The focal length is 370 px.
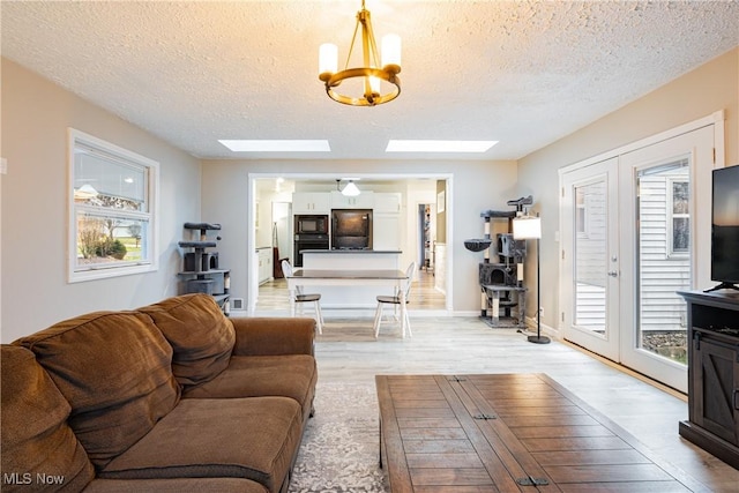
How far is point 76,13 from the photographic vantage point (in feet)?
6.60

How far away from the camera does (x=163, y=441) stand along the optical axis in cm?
133

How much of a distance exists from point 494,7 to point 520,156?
150 inches

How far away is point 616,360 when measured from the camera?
11.5 feet

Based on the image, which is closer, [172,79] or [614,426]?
[614,426]

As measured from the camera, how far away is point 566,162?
4.33 metres

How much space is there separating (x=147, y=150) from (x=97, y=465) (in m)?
3.89

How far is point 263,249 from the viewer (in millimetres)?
9109

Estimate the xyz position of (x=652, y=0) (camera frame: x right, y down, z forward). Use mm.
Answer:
(1439, -1249, 1894)

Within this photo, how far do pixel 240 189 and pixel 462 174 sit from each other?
11.0 feet

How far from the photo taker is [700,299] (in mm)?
2053

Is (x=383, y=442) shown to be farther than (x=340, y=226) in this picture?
No

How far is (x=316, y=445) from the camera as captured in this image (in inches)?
83.6

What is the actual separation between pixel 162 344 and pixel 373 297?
440 centimetres

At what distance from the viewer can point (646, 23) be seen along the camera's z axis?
6.84ft

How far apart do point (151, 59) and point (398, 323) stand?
13.3 feet

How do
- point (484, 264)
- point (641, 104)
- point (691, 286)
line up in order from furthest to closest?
point (484, 264)
point (641, 104)
point (691, 286)

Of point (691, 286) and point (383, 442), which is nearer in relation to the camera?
point (383, 442)

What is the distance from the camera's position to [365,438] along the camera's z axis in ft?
7.20

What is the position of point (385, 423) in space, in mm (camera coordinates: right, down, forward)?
(66, 747, 1576)

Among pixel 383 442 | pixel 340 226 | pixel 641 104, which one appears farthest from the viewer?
pixel 340 226

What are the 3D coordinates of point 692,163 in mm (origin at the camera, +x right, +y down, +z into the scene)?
(2316, -597, 2676)

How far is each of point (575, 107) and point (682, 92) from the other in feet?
2.60
